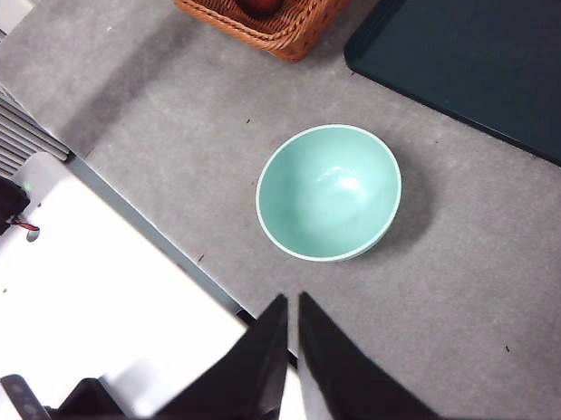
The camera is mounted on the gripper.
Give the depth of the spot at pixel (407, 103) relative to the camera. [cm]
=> 39.3
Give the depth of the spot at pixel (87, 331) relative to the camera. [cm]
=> 41.9
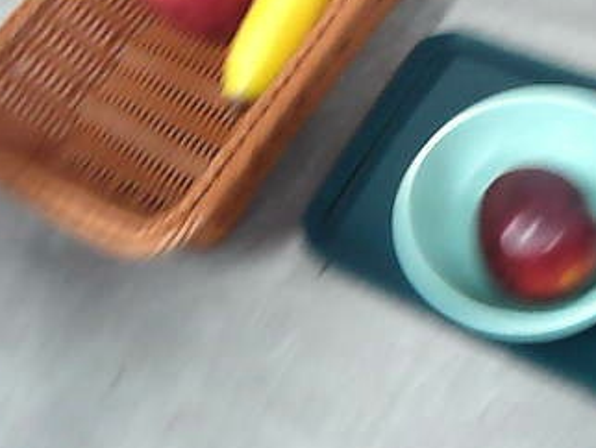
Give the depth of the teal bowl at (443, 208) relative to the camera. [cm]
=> 39.7
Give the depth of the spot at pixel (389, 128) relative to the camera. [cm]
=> 47.2
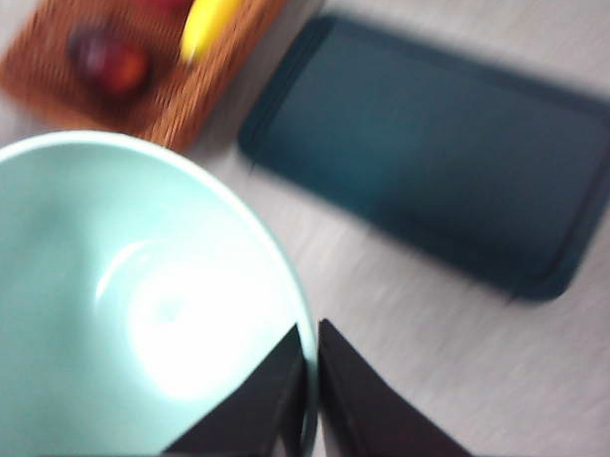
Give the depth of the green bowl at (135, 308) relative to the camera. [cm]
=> 17.1
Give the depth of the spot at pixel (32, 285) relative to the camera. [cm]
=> 15.7
